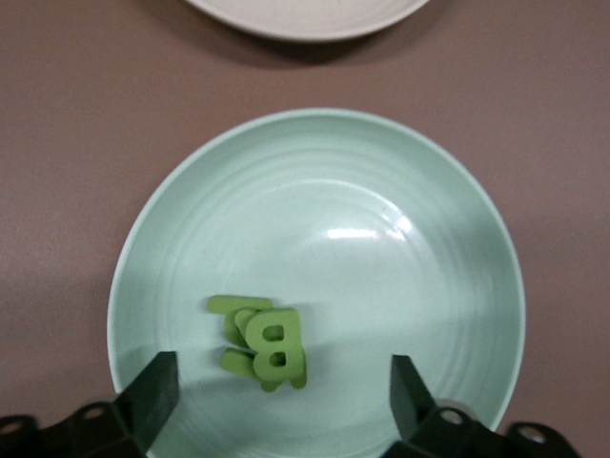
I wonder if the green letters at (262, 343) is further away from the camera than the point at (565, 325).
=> No
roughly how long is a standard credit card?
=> A standard credit card is about 8.6 cm long.
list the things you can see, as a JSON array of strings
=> ["plate", "toy letters", "part of a second round dish", "gripper jaws", "tabletop"]
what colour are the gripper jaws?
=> The gripper jaws are black.
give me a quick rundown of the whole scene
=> A round plate sits on a plain brownish surface with a small pile of foam-like letters on it, a B on top. The edge of another pale round dish shows at the top of the frame. Two black gripper jaws reach in from the bottom left and bottom right.
